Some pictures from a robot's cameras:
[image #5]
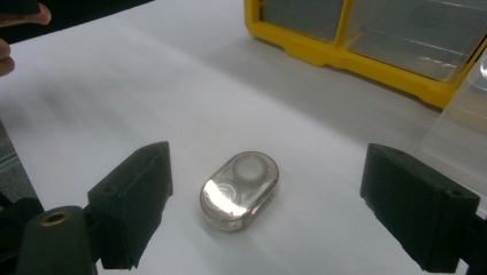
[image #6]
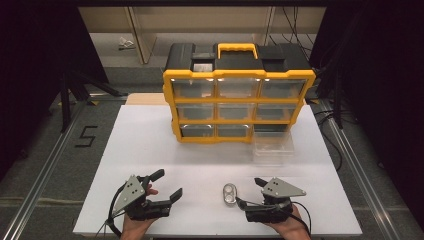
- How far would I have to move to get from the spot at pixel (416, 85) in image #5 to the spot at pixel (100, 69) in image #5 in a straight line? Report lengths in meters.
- About 0.364 metres.
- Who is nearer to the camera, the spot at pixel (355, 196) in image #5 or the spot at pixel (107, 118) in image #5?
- The spot at pixel (355, 196) in image #5.
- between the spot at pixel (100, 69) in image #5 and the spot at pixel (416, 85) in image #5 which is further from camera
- The spot at pixel (100, 69) in image #5.
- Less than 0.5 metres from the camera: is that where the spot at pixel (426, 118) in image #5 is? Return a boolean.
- True
